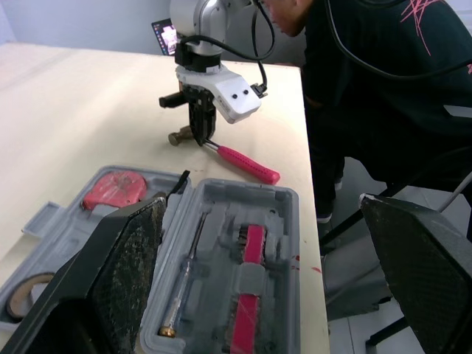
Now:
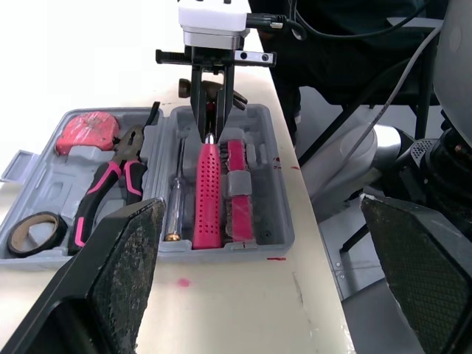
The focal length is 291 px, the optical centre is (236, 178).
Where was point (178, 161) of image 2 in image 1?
[194, 239]
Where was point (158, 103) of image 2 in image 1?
[188, 172]
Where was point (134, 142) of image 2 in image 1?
hidden
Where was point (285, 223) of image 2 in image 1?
[292, 342]
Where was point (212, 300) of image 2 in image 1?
out of view
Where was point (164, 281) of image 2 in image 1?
out of view
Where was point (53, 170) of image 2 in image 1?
[74, 226]
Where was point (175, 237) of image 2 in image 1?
[170, 333]
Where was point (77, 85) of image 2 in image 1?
[123, 138]
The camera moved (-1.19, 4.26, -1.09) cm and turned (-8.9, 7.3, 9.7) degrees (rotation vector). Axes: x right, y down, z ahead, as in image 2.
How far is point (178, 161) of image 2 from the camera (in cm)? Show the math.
In image 1: (194, 239)
Lens distortion: small
With the camera's turn undone = (194, 239) rotated by (8.9, -7.3, -9.7) degrees = (164, 203)
Parallax in y = 203 - 161 = 42 px
Pixels from centre = 203 - 178 = 25 px
Depth = (focal length * move down - pixels from centre * move ahead) / parallax = (291 * 4.26 - 25 * (-1.09)) / 42 = (1239.66 - (-27.25)) / 42 = 1266.91 / 42 = 30.2 cm
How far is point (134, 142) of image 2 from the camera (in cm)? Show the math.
In image 1: hidden, so can't triangulate
Depth by eye ≈ 31.0 cm
